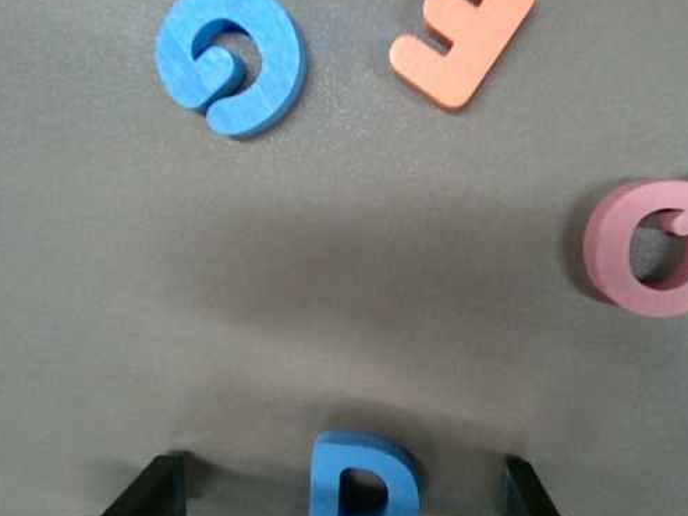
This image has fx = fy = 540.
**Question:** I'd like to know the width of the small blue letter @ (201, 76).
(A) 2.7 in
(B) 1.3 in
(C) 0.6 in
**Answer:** (B) 1.3 in

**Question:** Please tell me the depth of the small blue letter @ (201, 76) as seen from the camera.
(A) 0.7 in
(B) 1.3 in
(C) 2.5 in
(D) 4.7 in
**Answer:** (D) 4.7 in

